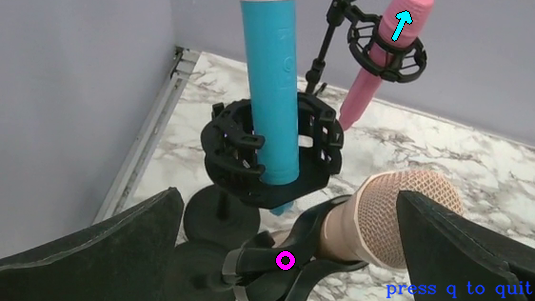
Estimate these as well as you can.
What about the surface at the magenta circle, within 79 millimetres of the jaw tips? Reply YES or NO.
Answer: NO
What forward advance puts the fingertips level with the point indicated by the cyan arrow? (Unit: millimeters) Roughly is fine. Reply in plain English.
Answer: 273 millimetres along the approach axis.
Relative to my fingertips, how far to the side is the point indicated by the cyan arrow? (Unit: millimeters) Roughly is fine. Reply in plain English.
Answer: For the point indicated by the cyan arrow: 108 millimetres to the right.
